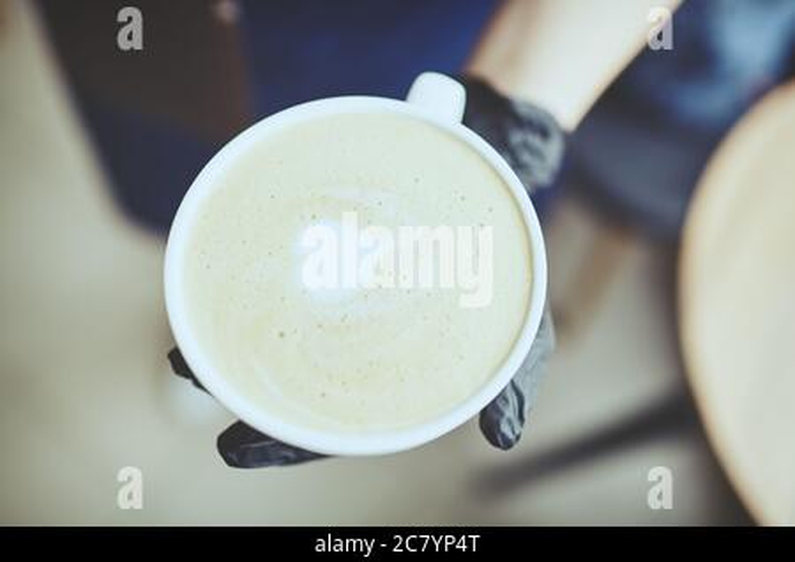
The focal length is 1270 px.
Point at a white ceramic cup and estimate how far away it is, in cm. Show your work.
Pixel: (426, 108)
Endpoints: (260, 430), (458, 83)
Size in pixels = √((458 - 260)² + (430 - 83)²) = 400 px
Actual size ≈ 10.9 cm
Depth = focal length · actual size / size in pixels = 1270 · 10.9 / 400 = 34.6 cm
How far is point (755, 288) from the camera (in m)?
0.389
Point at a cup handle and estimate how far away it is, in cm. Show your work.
Pixel: (439, 96)
Endpoints: (412, 83), (463, 110)
Size in pixels = √((463 - 412)² + (110 - 83)²) = 58 px
Actual size ≈ 1.7 cm
Depth = focal length · actual size / size in pixels = 1270 · 1.7 / 58 = 37.2 cm
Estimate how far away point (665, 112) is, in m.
0.397
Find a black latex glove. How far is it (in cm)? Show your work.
Pixel: (518, 398)
Endpoints: (281, 465), (560, 129)
Size in pixels = √((560 - 281)² + (465 - 129)²) = 437 px
Actual size ≈ 13.4 cm
Depth = focal length · actual size / size in pixels = 1270 · 13.4 / 437 = 38.9 cm
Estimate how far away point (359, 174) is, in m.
0.361
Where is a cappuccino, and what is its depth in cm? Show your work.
Pixel: (361, 315)
Endpoints: (184, 280), (530, 265)
Size in pixels = √((530 - 184)² + (280 - 265)²) = 346 px
Actual size ≈ 9.7 cm
Depth = focal length · actual size / size in pixels = 1270 · 9.7 / 346 = 35.6 cm
